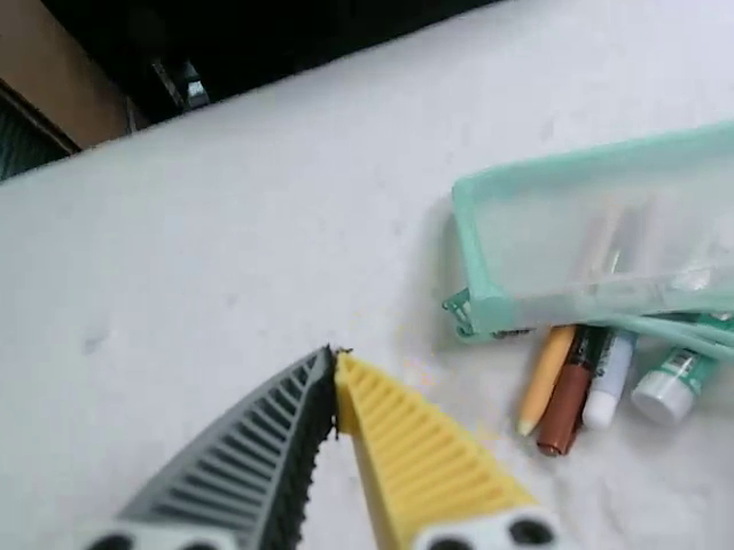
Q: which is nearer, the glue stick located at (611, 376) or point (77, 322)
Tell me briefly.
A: The glue stick located at (611, 376), I think.
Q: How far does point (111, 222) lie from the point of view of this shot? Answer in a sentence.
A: I'd say 33.5 centimeters.
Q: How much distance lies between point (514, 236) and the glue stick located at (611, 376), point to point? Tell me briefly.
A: 9.1 centimeters or so.
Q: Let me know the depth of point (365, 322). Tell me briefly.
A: Estimated at 25.8 centimeters.
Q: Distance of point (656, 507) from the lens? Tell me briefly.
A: Somewhere near 19.0 centimeters.
